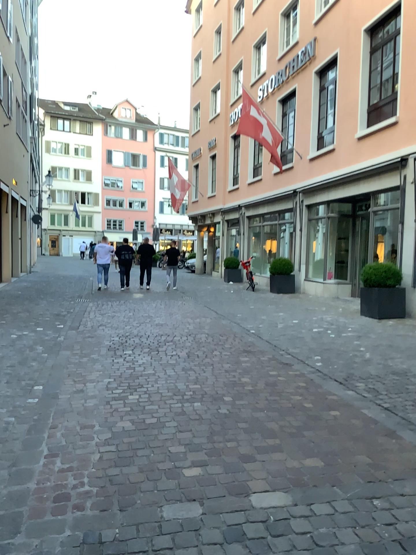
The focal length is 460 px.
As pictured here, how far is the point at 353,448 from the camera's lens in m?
3.00

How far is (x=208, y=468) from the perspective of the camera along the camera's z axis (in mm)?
2693

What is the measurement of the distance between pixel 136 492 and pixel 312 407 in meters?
1.84

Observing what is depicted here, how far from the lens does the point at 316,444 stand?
3053mm

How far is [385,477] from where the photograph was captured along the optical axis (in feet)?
8.63

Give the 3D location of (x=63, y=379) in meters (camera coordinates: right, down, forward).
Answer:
(-1.42, 1.06, 4.54)

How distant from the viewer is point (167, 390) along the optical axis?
422cm

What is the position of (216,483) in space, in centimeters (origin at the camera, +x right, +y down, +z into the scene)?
(5, 116, 252)

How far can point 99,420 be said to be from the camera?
345 cm

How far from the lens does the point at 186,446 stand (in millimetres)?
2988

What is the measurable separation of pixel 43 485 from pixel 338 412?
2283 mm

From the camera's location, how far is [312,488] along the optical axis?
8.15 feet

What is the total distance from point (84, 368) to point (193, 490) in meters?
2.77

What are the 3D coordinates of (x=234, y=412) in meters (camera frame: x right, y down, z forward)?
(0.21, 1.11, 3.64)

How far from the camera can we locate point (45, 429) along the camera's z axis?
3.32 meters
